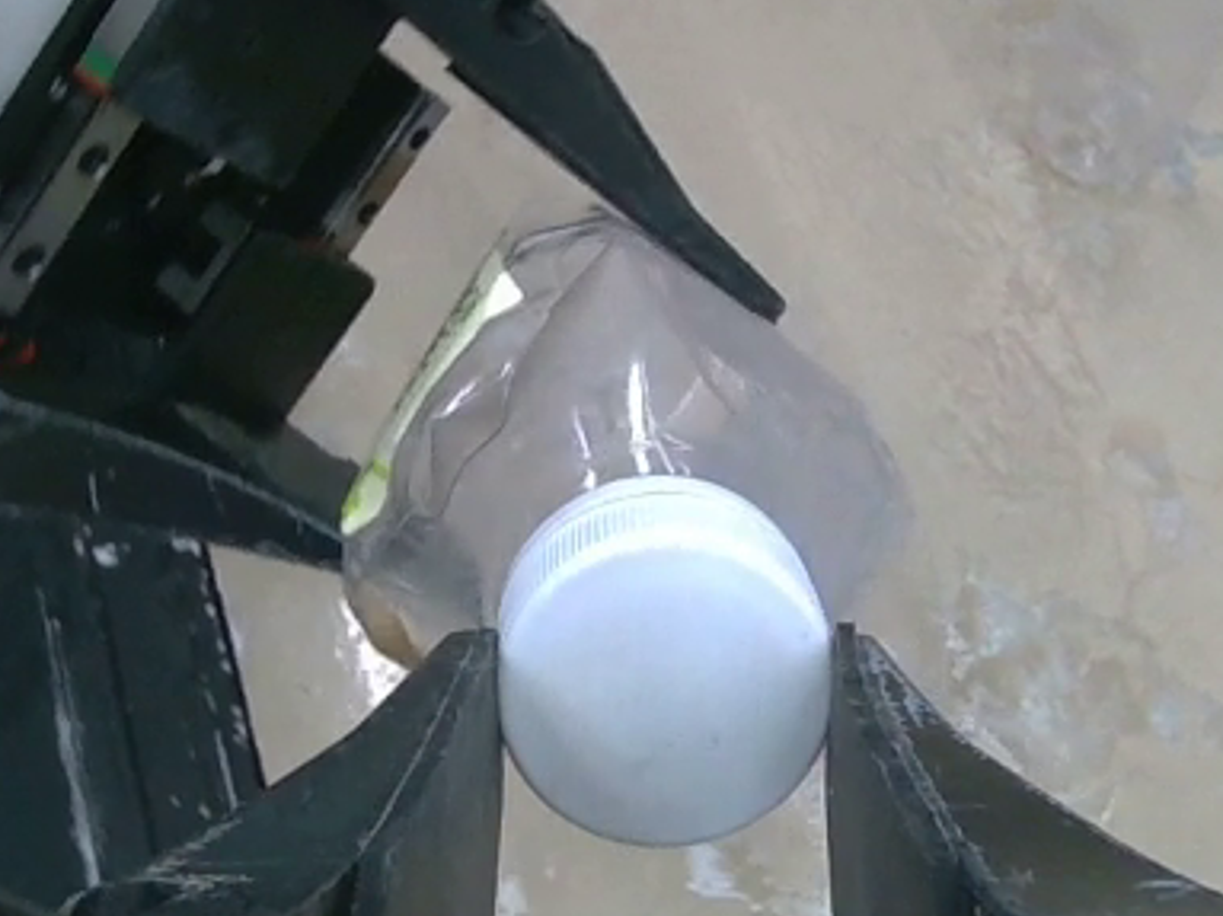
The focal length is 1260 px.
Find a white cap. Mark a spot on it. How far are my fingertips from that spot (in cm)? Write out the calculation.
Where the fingertips would meet: at (667, 662), depth ≈ 14.9 cm
White cap: at (662, 655), depth ≈ 13.6 cm
Forward = object depth − fingertip depth = 13.6 − 14.9 = -1.3 cm
Right of the fingertips ≈ 0.0 cm
Down from the fingertips ≈ -0.2 cm
Distance = √(forward² + right² + down²) = √((-1.3)² + 0.0² + (-0.2)²) = 1.3 cm
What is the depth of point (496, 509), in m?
0.18
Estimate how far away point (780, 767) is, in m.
0.14
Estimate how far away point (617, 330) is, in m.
0.18
